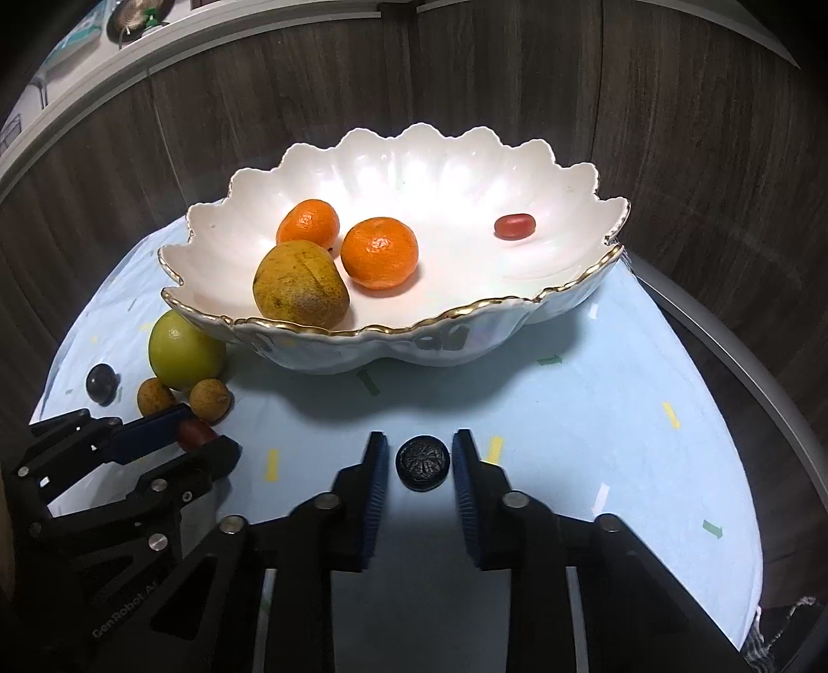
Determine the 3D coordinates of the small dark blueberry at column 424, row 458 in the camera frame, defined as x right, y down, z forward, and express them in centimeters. (0.2, 3.9, 11.7)
